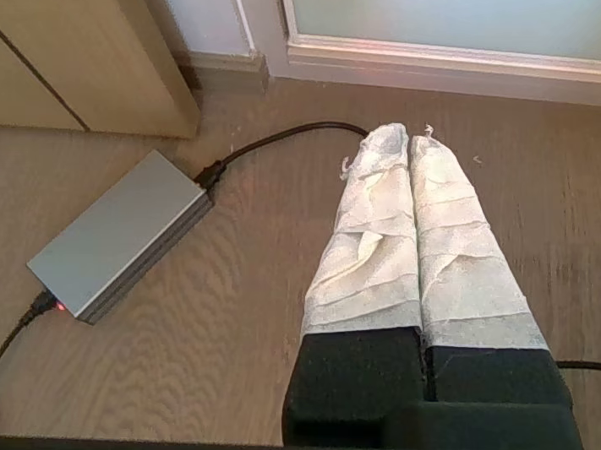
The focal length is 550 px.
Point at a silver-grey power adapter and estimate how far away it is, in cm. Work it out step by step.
Location: (92, 262)
Endpoints: (56, 297), (185, 176)
Span in the image = √((185 - 56)² + (297 - 176)²) = 177 px
True span ≈ 21.7 cm
Depth = focal length × true span / span in the image = 550 × 21.7 / 177 = 67.4 cm
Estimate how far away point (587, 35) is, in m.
0.736
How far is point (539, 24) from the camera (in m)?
0.727
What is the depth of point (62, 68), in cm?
64.6
